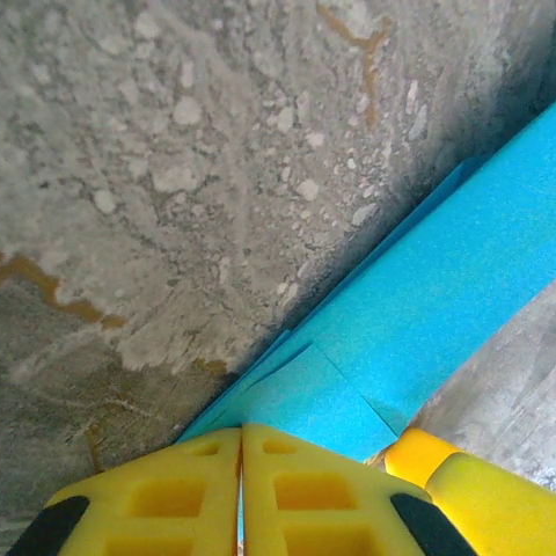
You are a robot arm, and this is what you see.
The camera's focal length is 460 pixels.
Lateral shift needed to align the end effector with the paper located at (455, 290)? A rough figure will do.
5 centimetres to the right, more or less.
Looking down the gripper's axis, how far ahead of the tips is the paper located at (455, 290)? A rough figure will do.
Around 3 centimetres to go.
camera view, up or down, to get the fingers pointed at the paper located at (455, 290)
Shift up.
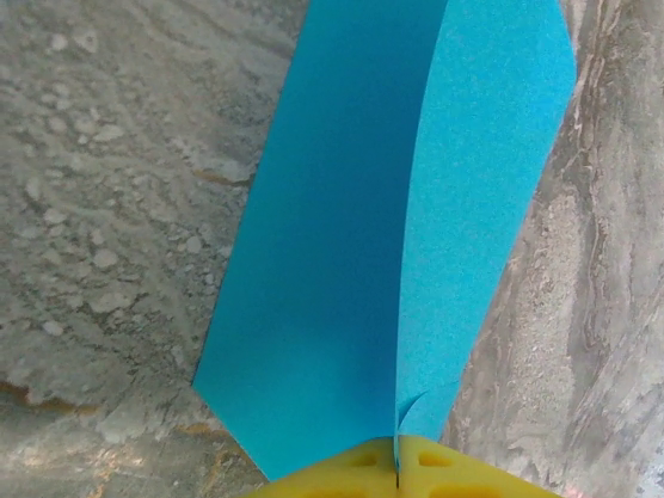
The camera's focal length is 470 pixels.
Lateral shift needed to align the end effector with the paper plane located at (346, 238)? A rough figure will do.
1 centimetre to the left, more or less.
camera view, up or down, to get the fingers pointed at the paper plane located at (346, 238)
Shift up.
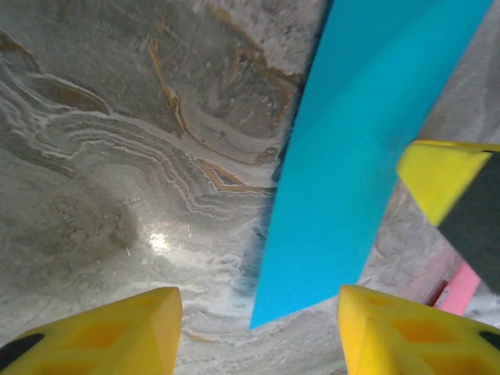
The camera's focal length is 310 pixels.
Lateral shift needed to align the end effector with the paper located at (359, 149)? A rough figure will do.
5 centimetres to the right, more or less.
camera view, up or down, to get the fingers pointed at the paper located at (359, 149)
Shift up.
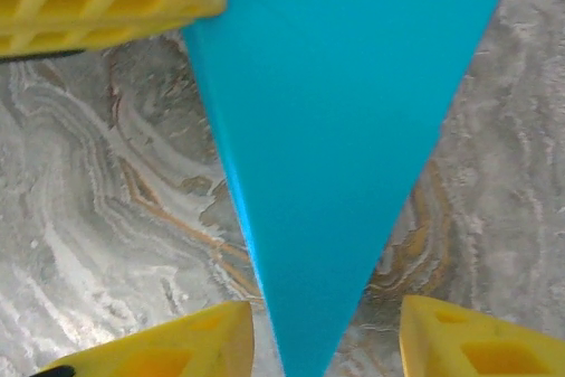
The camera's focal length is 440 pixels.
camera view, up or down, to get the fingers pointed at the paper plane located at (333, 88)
Shift up.
